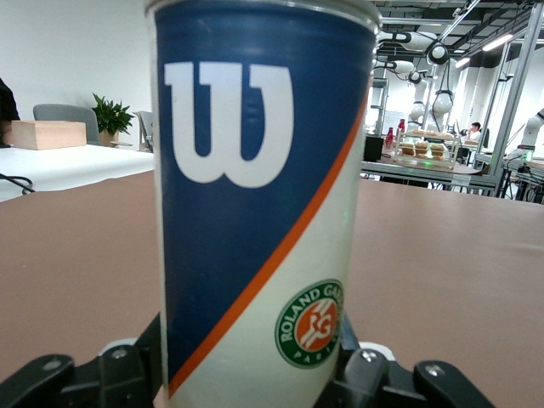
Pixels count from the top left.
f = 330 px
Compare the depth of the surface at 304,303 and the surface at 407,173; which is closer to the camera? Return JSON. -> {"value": "surface at 304,303"}
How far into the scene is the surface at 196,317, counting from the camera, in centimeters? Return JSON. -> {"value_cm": 9}
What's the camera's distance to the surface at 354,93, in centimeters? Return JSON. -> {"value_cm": 8}
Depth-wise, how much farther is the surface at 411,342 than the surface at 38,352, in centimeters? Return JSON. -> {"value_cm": 5}
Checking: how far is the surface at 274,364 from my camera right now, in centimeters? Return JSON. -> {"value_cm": 9}
